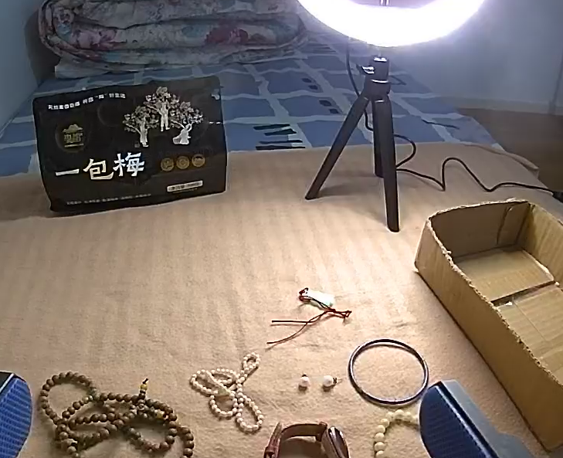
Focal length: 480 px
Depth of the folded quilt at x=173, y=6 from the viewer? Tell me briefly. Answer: Estimated at 110.7 centimetres.
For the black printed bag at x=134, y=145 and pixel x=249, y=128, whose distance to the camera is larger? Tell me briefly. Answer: It would be pixel x=249, y=128.
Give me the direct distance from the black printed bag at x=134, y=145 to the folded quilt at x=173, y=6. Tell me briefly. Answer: Around 72.9 centimetres.
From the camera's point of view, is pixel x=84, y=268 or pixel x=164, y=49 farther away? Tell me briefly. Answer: Pixel x=164, y=49 is further away.
